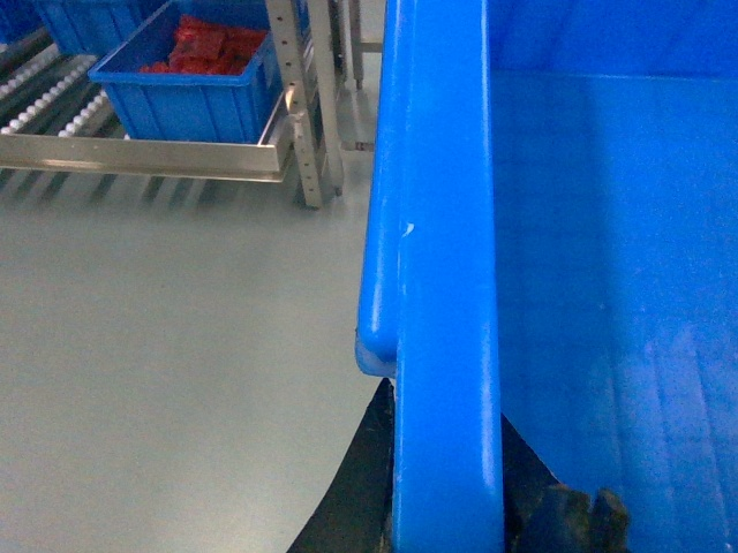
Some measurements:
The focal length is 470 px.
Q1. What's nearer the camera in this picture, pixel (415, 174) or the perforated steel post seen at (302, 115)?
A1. pixel (415, 174)

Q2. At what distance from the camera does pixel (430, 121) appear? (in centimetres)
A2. 7.8

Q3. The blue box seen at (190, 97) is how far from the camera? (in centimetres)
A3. 104.4

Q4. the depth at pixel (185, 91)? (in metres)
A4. 1.035

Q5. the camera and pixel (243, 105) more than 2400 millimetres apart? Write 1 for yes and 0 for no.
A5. 0

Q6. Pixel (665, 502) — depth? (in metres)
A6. 0.207

